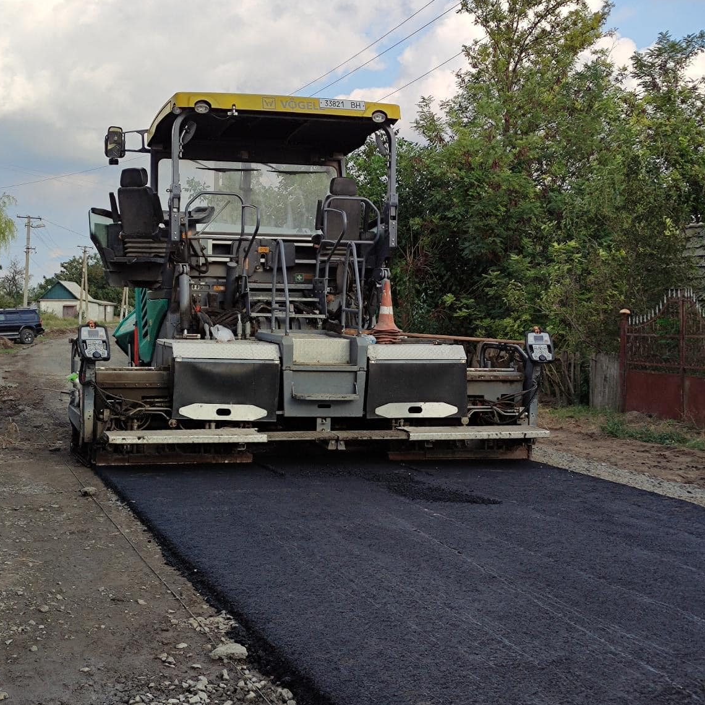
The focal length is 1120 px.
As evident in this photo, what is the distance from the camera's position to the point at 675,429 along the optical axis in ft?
42.9

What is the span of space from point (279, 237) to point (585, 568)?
16.2 ft

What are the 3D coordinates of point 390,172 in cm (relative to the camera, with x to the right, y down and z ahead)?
(33, -156, 971)

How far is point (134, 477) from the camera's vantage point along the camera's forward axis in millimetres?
8848

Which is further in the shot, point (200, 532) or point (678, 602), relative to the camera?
point (200, 532)

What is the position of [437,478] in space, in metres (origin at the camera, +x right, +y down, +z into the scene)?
(0.68, 1.01, 8.93)

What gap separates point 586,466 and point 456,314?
8.39 metres

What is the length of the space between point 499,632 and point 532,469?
504 centimetres

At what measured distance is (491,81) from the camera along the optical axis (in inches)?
970

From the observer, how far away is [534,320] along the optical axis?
56.9 ft

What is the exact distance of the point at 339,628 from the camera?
4809 millimetres

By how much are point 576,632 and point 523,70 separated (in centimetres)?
2229

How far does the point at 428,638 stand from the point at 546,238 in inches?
559

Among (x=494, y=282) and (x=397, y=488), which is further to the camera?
(x=494, y=282)

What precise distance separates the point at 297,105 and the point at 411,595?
5.35 meters

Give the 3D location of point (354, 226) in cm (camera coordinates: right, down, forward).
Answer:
(2, -113, 1003)

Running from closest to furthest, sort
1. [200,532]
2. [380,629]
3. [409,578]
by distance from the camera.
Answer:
[380,629] → [409,578] → [200,532]

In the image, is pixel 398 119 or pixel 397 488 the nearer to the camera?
pixel 397 488

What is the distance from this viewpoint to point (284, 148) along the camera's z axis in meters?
10.2

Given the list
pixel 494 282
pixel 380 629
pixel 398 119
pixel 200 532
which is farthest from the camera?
pixel 494 282

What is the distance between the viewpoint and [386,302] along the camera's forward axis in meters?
10.3

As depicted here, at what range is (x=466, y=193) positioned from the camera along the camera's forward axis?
1876 cm

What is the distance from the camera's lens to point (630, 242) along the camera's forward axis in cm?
1515
